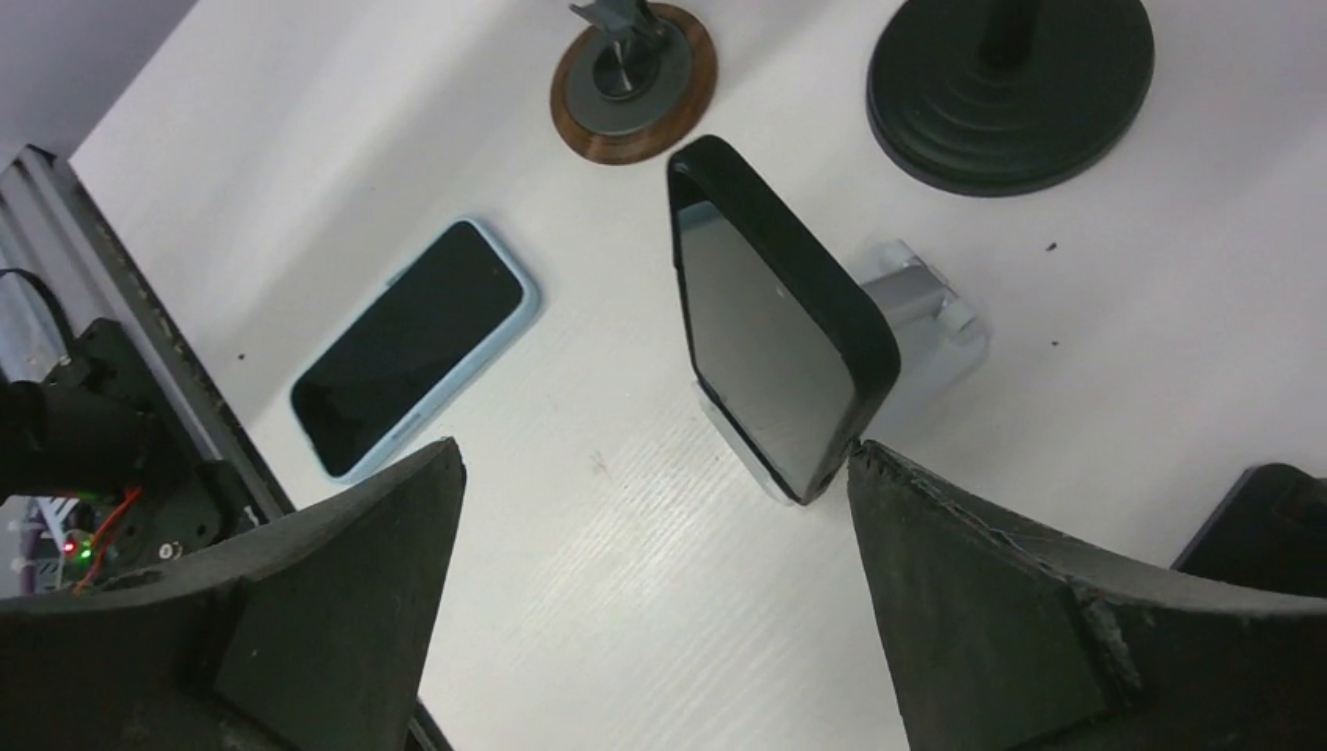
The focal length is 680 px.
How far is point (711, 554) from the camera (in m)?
0.293
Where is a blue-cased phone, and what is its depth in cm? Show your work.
Position in the image: (454, 309)
Opposite edges: (310, 443), (511, 254)
Size in the image = √((511 - 310)² + (443 - 254)²) = 276 px
Physical size ≈ 14.9 cm
Distance from the camera = focal length · physical size / size in the image = 680 · 14.9 / 276 = 36.7 cm
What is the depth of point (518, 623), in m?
0.315
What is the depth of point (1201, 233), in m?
0.260
